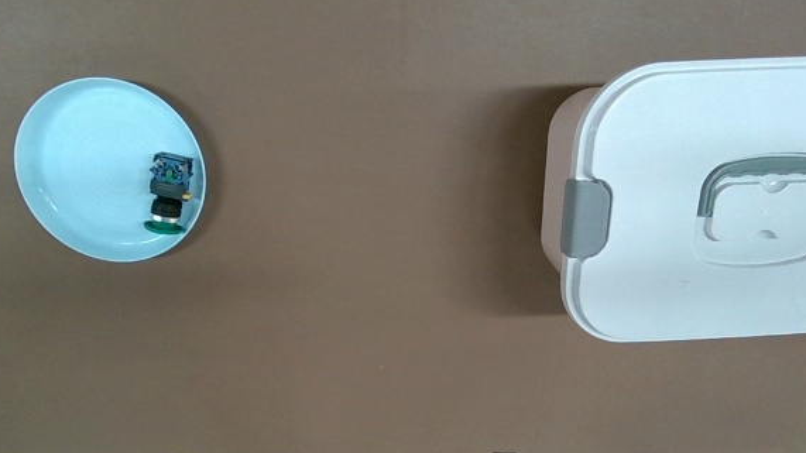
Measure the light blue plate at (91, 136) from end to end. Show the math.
Real span ≈ 18.1 cm
Endpoints: (48, 230), (171, 107)
Apparent span = √((171 - 48)² + (230 - 107)²) = 174 px
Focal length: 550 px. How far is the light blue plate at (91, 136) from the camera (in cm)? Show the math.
Distance = focal length · real span / apparent span = 550 · 18.1 / 174 = 57.2 cm
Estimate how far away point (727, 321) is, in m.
0.48
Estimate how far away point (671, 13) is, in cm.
53.7
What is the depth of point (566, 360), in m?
0.66
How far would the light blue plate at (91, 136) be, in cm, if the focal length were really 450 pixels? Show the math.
Distance = focal length · real span / apparent span = 450 · 18.1 / 174 = 46.8 cm
